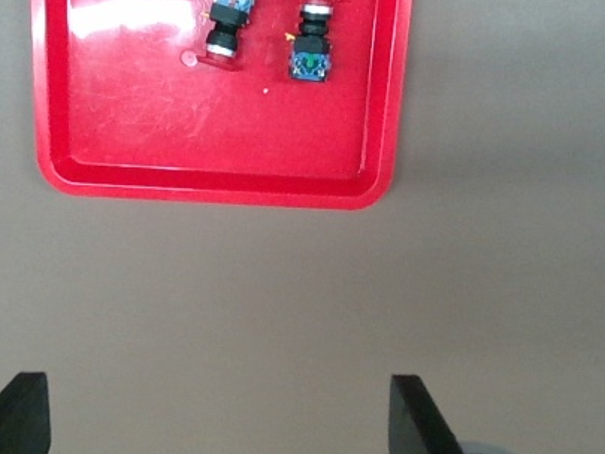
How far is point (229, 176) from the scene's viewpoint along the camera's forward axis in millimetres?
560

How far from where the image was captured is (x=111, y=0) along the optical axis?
50.4cm

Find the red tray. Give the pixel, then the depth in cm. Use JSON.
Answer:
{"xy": [135, 96], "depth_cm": 53.4}

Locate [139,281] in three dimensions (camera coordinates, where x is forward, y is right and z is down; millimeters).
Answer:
(594, -169, 56)

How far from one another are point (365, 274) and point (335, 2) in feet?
0.893

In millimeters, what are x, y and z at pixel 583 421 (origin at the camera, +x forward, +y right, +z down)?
(693, 317, 220)

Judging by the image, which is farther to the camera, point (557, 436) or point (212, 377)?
point (557, 436)

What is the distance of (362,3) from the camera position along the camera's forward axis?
526mm

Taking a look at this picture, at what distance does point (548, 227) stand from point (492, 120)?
131 mm

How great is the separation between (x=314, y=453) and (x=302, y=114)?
0.387 meters

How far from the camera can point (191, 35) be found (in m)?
0.521

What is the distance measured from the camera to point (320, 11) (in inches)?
19.43

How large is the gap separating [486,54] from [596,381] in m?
0.388

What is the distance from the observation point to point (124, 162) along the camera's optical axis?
55.3 cm

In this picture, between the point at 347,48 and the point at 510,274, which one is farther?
the point at 510,274

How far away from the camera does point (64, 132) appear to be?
533 millimetres

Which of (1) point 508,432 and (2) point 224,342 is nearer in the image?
(2) point 224,342

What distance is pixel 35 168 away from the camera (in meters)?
0.548
